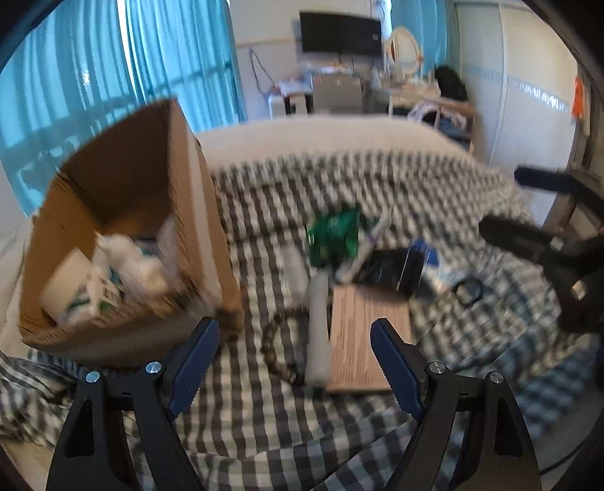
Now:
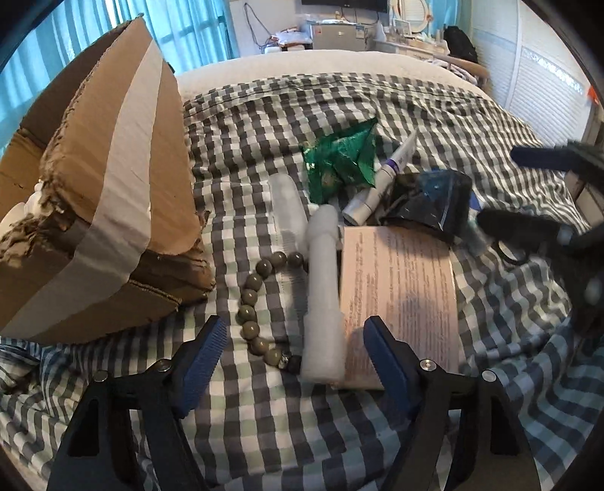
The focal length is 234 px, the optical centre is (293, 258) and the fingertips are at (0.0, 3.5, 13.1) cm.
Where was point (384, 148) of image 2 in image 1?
[367, 222]
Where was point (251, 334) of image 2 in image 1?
[271, 360]
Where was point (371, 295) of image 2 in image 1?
[351, 331]
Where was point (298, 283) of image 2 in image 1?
[302, 327]
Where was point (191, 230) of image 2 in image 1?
[235, 293]
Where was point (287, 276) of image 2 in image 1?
[295, 322]
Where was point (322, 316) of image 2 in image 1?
[318, 346]
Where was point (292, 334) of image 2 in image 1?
[298, 360]
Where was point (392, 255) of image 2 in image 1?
[366, 305]
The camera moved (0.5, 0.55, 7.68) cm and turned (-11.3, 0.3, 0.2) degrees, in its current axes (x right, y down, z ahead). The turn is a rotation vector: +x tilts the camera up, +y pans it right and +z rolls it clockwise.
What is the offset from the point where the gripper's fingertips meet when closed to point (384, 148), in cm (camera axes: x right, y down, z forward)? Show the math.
In image 1: (367, 222)
Lens distortion: too large to triangulate
Depth ≈ 19.5 cm
Right of the camera ≈ 8.8 cm
Down from the camera ≈ -10.7 cm
Offset = (right, down, depth) − fingertips = (8.8, -10.7, 19.5) − (0.0, 3.5, 13.1) = (8.8, -14.2, 6.4) cm
Would the fingertips close on that exact spot? no
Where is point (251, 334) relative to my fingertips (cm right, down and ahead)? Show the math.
In image 1: (271, 360)
Lens distortion: too large to triangulate
Depth ≈ 14.1 cm
Right of the camera ≈ -2.6 cm
Down from the camera ≈ 4.8 cm
Offset = (right, down, depth) − fingertips = (-2.6, 4.8, 14.1) − (0.0, 3.5, 13.1) = (-2.6, 1.3, 1.0) cm
Would the fingertips close on that exact spot? maybe
